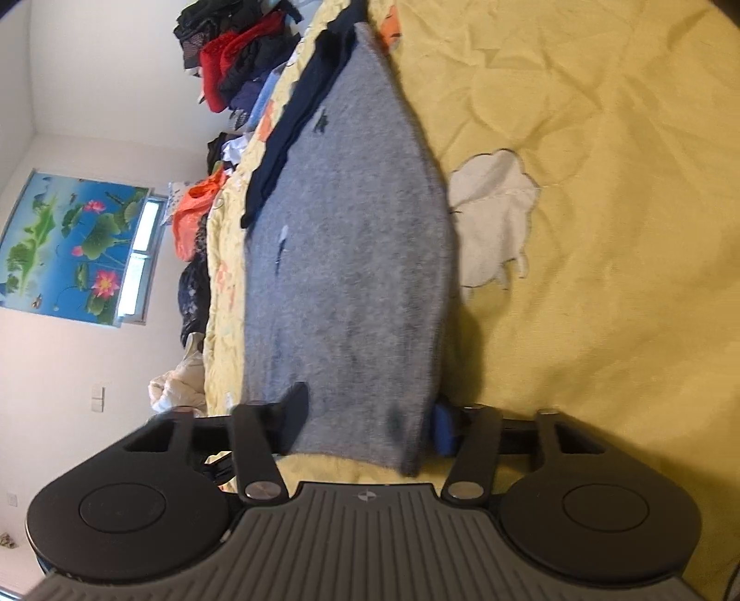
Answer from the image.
the bedspread seen at 601,185 or pixel 233,320 in front - the bedspread seen at 601,185
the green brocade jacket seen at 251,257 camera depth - not in frame
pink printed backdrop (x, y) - pink printed backdrop not found
